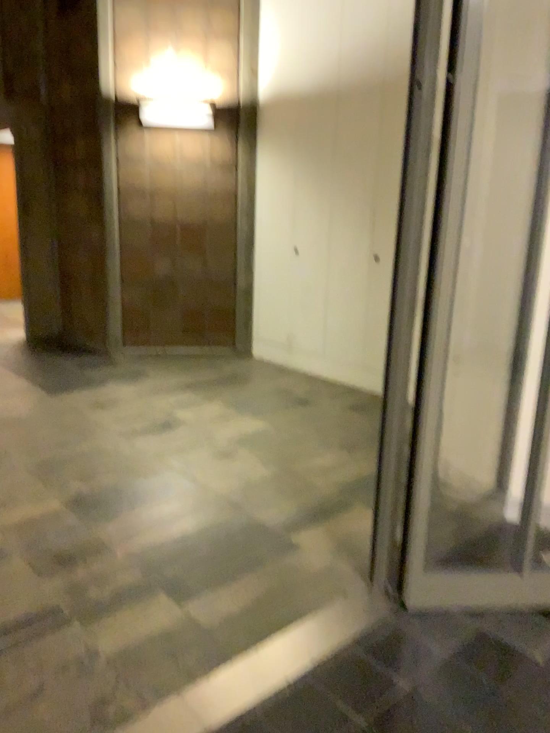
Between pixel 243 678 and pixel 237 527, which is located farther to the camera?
pixel 237 527

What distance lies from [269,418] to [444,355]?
2175 mm

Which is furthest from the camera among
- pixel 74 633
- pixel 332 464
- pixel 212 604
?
pixel 332 464

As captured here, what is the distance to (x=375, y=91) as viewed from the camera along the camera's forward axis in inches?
168

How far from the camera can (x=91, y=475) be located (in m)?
3.06

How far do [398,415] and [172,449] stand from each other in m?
1.74

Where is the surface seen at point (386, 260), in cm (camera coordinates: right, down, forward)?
(81, -70, 437)

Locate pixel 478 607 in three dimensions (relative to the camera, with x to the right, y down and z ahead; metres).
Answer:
(0.72, 0.87, 2.14)

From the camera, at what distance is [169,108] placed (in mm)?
4820

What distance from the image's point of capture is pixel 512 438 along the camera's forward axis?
80.5 inches

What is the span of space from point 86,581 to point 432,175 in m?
1.83

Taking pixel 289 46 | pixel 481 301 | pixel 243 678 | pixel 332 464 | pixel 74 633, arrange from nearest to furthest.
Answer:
pixel 243 678
pixel 74 633
pixel 481 301
pixel 332 464
pixel 289 46

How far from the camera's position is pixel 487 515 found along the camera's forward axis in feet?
8.64

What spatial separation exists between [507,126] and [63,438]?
2.80 meters

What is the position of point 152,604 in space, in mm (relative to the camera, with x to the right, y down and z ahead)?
(-417, 840, 2082)

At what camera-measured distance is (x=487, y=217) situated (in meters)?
2.57

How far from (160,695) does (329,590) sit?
73cm

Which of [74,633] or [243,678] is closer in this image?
[243,678]

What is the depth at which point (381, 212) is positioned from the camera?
4.35m

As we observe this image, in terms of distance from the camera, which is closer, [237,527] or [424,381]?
[424,381]

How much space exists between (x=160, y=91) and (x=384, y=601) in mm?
4180

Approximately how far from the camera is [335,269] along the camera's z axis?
4.81 m

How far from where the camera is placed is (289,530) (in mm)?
2611
